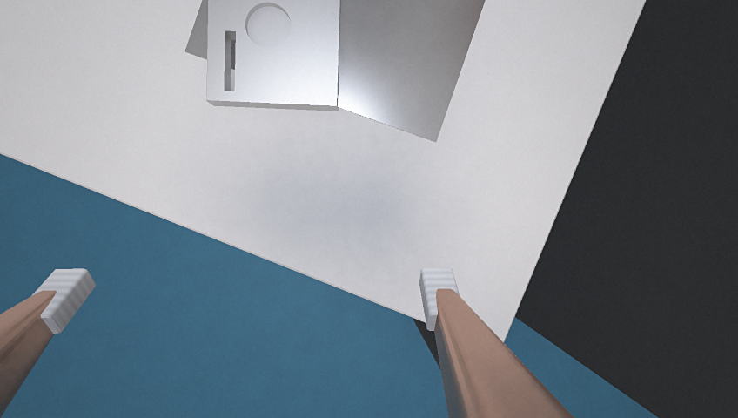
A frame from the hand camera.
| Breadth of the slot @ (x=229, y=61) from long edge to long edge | 9 mm |
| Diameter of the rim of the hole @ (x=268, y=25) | 37 mm |
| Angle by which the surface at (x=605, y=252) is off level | 90° |
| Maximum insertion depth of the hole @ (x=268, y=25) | 6 mm |
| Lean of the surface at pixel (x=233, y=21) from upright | 90° |
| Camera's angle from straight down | 4° |
